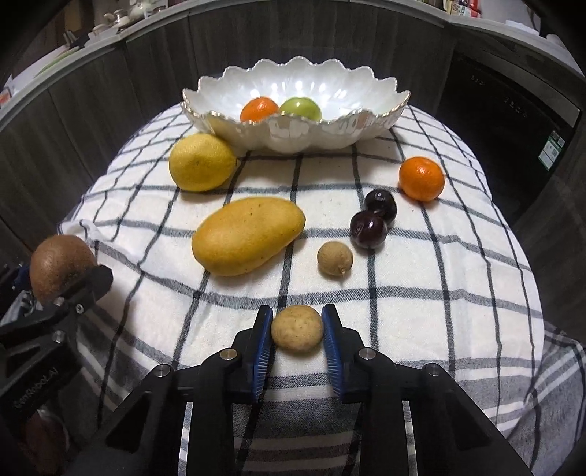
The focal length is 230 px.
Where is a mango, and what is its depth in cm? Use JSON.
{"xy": [247, 232], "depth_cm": 13.0}
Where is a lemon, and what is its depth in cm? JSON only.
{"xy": [202, 161], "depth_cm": 16.3}
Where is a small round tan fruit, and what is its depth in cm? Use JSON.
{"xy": [297, 328], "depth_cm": 10.1}
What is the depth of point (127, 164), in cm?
23.7
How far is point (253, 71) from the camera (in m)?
0.288
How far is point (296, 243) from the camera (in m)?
0.166
